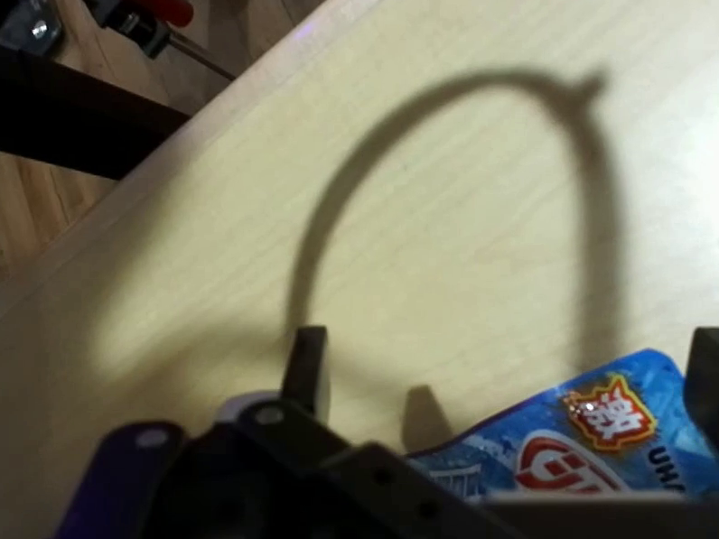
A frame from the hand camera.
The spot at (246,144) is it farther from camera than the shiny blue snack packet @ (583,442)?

yes

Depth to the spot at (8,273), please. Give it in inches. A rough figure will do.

75 inches

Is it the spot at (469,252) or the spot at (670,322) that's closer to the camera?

the spot at (670,322)

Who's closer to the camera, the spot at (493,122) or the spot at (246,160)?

the spot at (493,122)

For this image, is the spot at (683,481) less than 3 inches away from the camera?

no

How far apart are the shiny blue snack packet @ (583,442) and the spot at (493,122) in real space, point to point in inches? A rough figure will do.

4 inches

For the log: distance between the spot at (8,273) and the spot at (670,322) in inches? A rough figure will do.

80 inches

